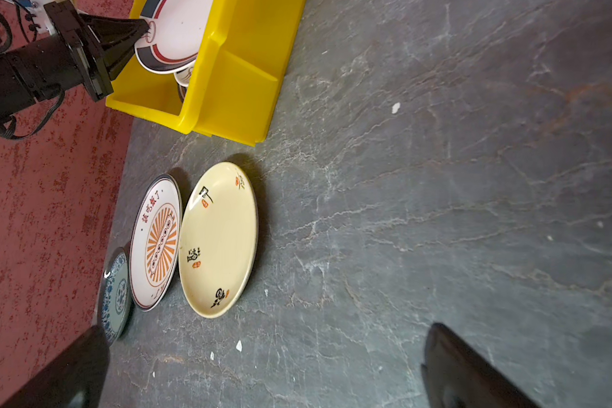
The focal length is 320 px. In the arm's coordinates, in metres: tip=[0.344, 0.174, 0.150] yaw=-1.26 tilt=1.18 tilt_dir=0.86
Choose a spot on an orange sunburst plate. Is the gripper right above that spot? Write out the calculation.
Orange sunburst plate: pixel (155, 244)
Spot straight below the gripper: (459, 335)
Offset right in the image ≈ -0.402 m
Offset up in the image ≈ 0.112 m
Image right, in the arm's axes = (cos(yaw), sin(yaw)) = (cos(-1.26), sin(-1.26)) = (0.306, -0.952)
Image up, in the arm's axes = (-sin(yaw), cos(yaw)) = (0.952, 0.306)
Move = offset right × image right + offset up × image up = -0.402 × (0.306, -0.952) + 0.112 × (0.952, 0.306) = (-0.016, 0.417) m
Target = tip + move = (0.344, 0.174) + (-0.016, 0.417) = (0.328, 0.591) m
Length of the move = √((-0.016)² + 0.417²) = 0.417 m
Lined up (within 0.02 m)? 0.417 ≥ 0.02, so no
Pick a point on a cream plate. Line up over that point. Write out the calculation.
Cream plate: pixel (217, 239)
Spot straight below the gripper: (459, 335)
Offset right in the image ≈ -0.238 m
Offset up in the image ≈ 0.091 m
Image right, in the arm's axes = (cos(yaw), sin(yaw)) = (cos(-1.26), sin(-1.26)) = (0.306, -0.952)
Image up, in the arm's axes = (-sin(yaw), cos(yaw)) = (0.952, 0.306)
Move = offset right × image right + offset up × image up = -0.238 × (0.306, -0.952) + 0.091 × (0.952, 0.306) = (0.014, 0.254) m
Target = tip + move = (0.344, 0.174) + (0.014, 0.254) = (0.358, 0.428) m
Length of the move = √(0.014² + 0.254²) = 0.254 m
Lined up before moving (within 0.02 m)? 0.254 ≥ 0.02, so no
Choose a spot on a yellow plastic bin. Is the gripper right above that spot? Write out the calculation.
Yellow plastic bin: pixel (255, 30)
Spot straight below the gripper: (459, 335)
Offset right in the image ≈ -0.093 m
Offset up in the image ≈ 0.238 m
Image right, in the arm's axes = (cos(yaw), sin(yaw)) = (cos(-1.26), sin(-1.26)) = (0.306, -0.952)
Image up, in the arm's axes = (-sin(yaw), cos(yaw)) = (0.952, 0.306)
Move = offset right × image right + offset up × image up = -0.093 × (0.306, -0.952) + 0.238 × (0.952, 0.306) = (0.198, 0.161) m
Target = tip + move = (0.344, 0.174) + (0.198, 0.161) = (0.542, 0.335) m
Length of the move = √(0.198² + 0.161²) = 0.255 m
Lined up (within 0.02 m)? 0.255 ≥ 0.02, so no
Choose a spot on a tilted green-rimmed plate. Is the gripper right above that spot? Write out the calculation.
Tilted green-rimmed plate: pixel (183, 17)
Spot straight below the gripper: (459, 335)
Offset right in the image ≈ -0.204 m
Offset up in the image ≈ 0.333 m
Image right, in the arm's axes = (cos(yaw), sin(yaw)) = (cos(-1.26), sin(-1.26)) = (0.306, -0.952)
Image up, in the arm's axes = (-sin(yaw), cos(yaw)) = (0.952, 0.306)
Move = offset right × image right + offset up × image up = -0.204 × (0.306, -0.952) + 0.333 × (0.952, 0.306) = (0.255, 0.296) m
Target = tip + move = (0.344, 0.174) + (0.255, 0.296) = (0.599, 0.470) m
Length of the move = √(0.255² + 0.296²) = 0.391 m
Lined up (within 0.02 m)? 0.391 ≥ 0.02, so no
